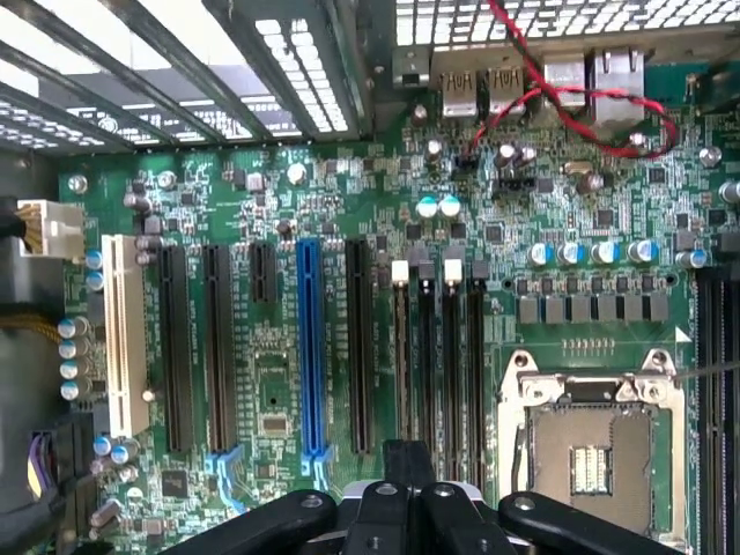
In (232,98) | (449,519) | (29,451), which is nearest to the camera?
(449,519)

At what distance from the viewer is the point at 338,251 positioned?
0.198m

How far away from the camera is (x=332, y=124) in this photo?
0.578 feet

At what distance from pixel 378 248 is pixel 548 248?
0.070 metres

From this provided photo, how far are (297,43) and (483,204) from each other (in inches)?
4.25

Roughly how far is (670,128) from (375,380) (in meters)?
0.160

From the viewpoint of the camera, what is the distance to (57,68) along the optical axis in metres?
0.124

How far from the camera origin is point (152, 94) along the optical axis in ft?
0.467

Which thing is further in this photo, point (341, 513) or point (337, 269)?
point (337, 269)

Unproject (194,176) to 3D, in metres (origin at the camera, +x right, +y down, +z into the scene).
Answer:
(-0.077, -0.047, 0.201)

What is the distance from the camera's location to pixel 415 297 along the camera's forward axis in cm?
19.4

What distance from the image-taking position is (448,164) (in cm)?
19.3

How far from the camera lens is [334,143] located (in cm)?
19.7

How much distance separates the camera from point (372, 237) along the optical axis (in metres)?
0.197

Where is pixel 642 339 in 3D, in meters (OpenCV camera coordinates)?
(0.115, 0.024, 0.189)

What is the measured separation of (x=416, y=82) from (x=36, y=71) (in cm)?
11.9

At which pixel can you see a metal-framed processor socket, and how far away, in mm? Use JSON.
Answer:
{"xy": [596, 446], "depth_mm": 191}

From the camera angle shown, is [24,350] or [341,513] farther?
[24,350]
